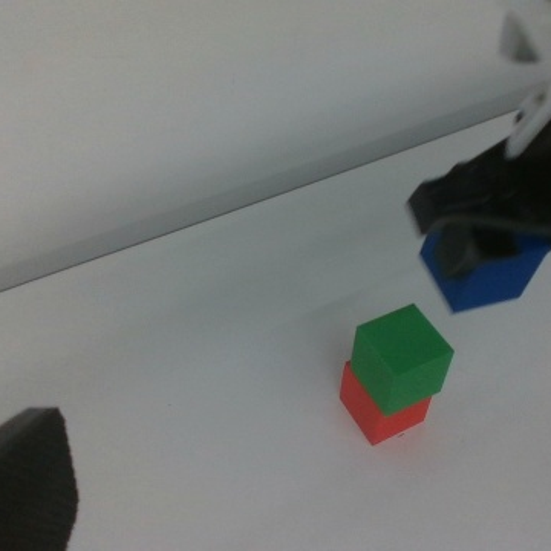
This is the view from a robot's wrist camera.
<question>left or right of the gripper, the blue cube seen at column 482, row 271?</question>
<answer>right</answer>
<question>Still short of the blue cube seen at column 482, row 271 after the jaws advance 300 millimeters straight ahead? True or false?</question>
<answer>false</answer>
